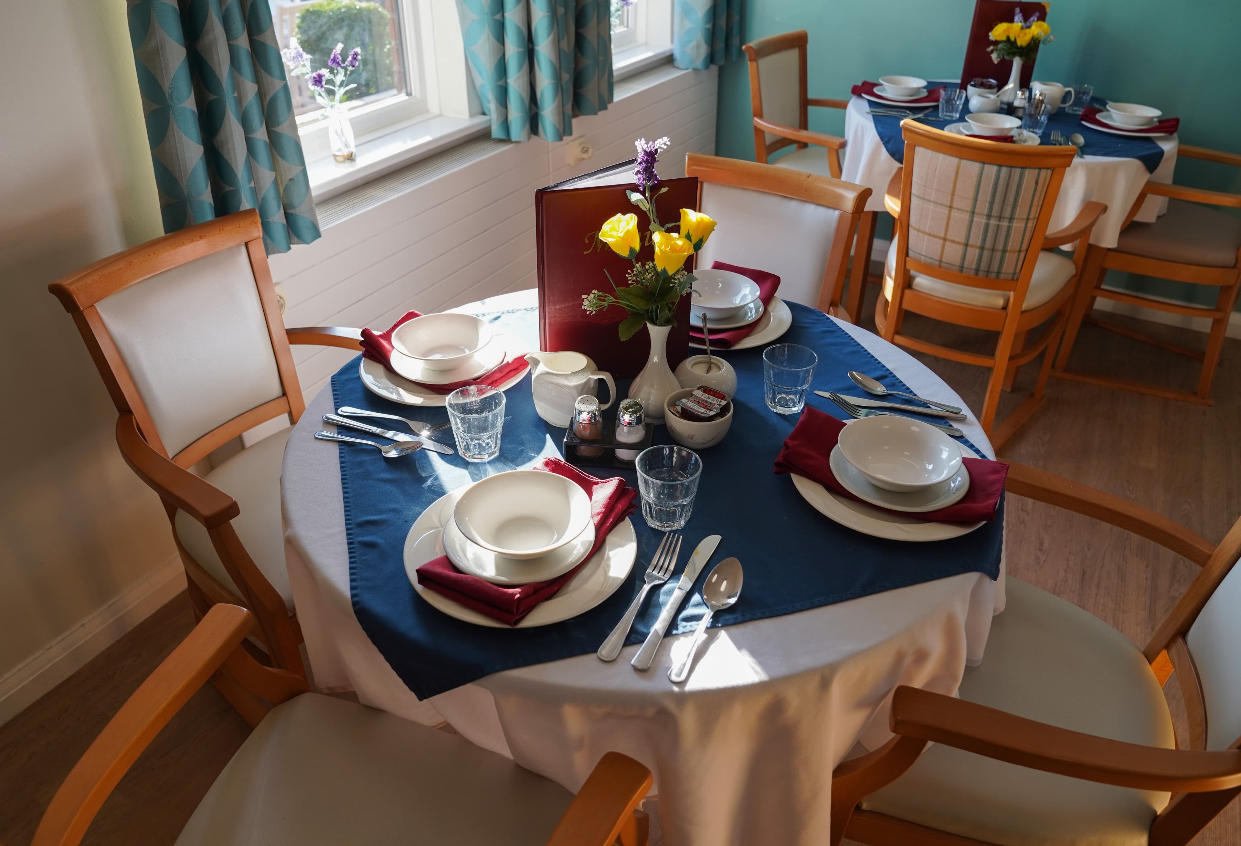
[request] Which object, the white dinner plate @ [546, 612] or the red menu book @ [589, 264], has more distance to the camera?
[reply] the red menu book
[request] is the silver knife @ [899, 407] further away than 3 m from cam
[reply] no
